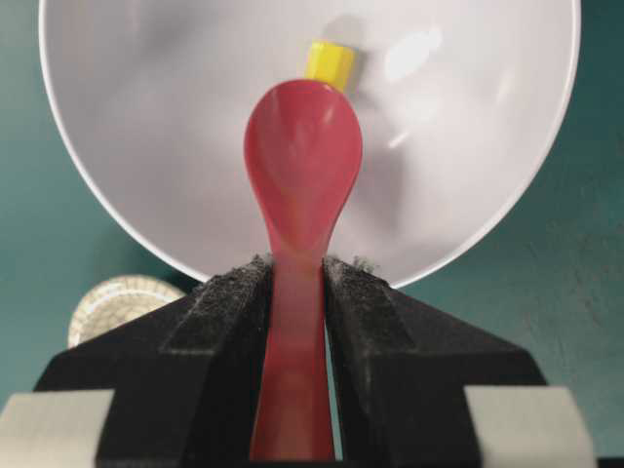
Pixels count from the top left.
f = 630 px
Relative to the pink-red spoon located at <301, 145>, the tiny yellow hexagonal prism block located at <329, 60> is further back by 36 mm.
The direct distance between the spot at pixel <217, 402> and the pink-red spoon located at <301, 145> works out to 104 mm.
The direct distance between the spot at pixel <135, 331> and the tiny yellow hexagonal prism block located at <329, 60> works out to 144 mm.
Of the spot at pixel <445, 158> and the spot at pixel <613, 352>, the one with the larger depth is the spot at pixel <613, 352>.
